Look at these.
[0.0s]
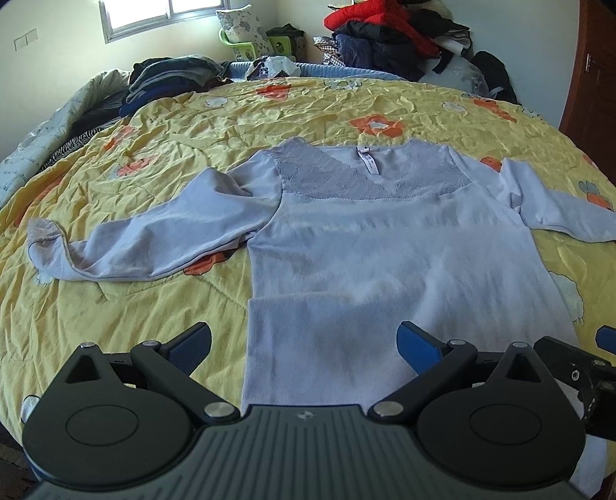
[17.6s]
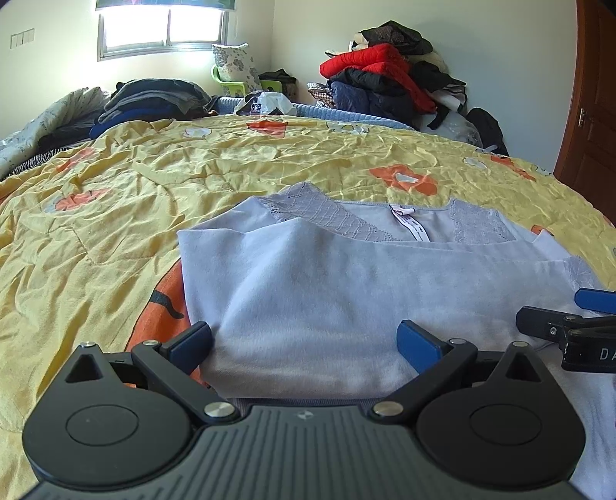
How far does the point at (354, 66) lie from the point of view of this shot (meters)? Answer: 1.367
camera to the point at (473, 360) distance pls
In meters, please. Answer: 0.081
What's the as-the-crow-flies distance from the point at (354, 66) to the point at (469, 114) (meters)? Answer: 0.884
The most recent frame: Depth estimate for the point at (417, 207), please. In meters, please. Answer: 0.289
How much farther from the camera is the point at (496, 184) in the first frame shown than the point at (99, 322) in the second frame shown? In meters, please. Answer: 0.166
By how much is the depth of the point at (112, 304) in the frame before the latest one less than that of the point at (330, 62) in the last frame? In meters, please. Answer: 1.292
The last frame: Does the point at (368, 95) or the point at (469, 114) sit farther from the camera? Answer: point at (469, 114)
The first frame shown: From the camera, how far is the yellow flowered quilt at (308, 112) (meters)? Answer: 0.503
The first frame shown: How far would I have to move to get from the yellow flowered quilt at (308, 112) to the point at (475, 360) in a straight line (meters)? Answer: 0.527
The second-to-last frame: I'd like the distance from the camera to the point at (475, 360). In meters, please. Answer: 0.079
